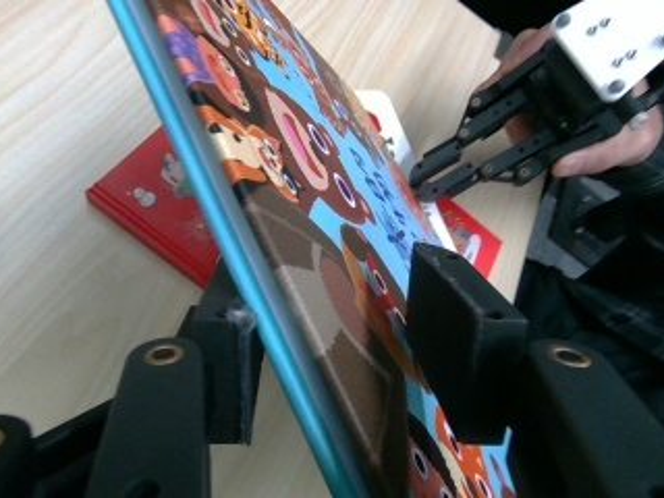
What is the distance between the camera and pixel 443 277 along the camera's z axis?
0.09 meters

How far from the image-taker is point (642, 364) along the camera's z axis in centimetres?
43.3

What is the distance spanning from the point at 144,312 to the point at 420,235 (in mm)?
158

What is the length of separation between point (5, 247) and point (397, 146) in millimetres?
260

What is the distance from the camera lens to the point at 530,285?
0.46m

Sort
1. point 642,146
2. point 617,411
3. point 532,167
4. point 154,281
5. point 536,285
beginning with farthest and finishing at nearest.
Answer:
point 536,285 → point 642,146 → point 532,167 → point 154,281 → point 617,411

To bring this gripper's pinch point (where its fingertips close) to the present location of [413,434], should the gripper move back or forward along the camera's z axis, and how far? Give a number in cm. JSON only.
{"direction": "back", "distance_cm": 2.6}

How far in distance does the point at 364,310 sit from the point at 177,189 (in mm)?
201

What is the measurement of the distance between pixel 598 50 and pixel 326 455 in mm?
267

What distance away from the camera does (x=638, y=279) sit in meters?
0.49

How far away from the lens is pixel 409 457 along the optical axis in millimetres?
80

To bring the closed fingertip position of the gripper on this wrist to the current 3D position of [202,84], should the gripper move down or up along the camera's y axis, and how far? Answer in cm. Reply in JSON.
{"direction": "up", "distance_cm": 3.7}

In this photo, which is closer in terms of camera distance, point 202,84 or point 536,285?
point 202,84

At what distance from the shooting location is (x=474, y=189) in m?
0.39

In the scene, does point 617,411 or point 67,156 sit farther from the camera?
point 67,156

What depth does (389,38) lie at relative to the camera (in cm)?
41.4

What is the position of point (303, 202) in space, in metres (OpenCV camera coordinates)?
(-0.006, -0.010, 0.098)

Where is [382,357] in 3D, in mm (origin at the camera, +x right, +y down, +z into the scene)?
(10, 22, 92)

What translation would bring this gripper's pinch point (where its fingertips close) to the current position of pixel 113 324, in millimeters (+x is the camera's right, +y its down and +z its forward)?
(-120, 34, 120)

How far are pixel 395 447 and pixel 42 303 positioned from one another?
8.58 inches

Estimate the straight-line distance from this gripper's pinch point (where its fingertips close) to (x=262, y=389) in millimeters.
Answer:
167

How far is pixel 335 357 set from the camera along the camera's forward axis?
7.3 cm

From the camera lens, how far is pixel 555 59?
0.930 ft

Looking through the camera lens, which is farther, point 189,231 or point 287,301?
point 189,231

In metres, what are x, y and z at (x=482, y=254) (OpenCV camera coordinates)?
(0.113, 0.004, 0.351)

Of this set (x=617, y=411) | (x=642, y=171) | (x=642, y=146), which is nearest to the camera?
(x=617, y=411)

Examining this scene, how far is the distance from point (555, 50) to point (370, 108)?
12.3 centimetres
